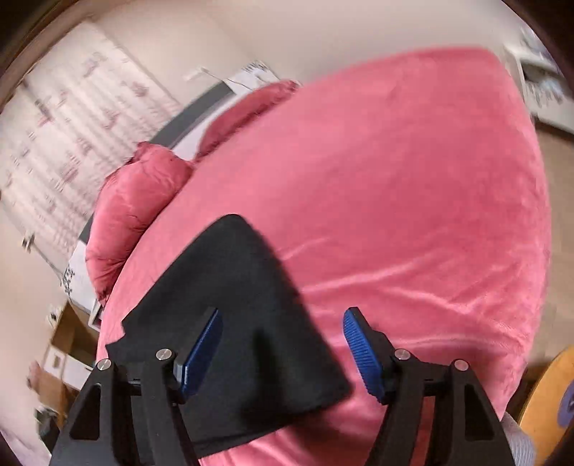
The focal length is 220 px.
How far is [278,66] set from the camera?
1.68 m

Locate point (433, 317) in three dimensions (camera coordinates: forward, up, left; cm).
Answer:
(13.2, -5.1, -11.3)

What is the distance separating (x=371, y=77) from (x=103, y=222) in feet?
4.40

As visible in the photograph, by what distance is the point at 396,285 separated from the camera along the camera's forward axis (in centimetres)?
16.6

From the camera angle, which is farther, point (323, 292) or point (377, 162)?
point (377, 162)

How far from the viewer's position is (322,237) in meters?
0.24

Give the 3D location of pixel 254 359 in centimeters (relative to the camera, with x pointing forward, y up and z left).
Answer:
(18.2, -10.0, 2.7)

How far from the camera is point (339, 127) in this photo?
1.263 ft

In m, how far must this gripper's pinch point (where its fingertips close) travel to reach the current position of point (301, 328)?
0.07

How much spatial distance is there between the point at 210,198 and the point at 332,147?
35.1cm

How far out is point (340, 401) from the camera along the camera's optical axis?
0.14 metres

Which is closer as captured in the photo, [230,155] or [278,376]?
[278,376]

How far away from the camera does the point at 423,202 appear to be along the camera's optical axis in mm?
191

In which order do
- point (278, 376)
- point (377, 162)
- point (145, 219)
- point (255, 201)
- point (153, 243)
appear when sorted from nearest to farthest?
1. point (278, 376)
2. point (377, 162)
3. point (255, 201)
4. point (153, 243)
5. point (145, 219)

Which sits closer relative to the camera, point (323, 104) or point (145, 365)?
point (145, 365)

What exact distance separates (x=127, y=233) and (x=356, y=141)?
109.8 centimetres

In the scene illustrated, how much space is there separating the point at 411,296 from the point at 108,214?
1.27 metres

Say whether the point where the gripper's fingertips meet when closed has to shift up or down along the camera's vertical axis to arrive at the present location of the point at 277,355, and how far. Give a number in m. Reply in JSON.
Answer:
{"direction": "down", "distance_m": 0.055}

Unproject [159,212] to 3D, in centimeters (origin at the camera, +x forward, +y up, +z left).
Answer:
(99.6, 19.2, 63.6)

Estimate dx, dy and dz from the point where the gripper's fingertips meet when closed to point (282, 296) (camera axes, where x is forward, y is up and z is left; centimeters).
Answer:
(8.3, -1.0, 0.2)

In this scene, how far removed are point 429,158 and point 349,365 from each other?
250 mm

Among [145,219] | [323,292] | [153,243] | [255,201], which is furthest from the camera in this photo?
[145,219]

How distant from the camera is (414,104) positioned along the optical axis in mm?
296

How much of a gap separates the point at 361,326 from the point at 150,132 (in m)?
2.06

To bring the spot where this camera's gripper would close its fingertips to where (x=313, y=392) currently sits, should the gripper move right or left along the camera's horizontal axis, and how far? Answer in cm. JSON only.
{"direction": "right", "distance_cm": 2.2}

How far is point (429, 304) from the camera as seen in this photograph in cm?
14.0

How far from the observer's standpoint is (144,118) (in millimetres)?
1362
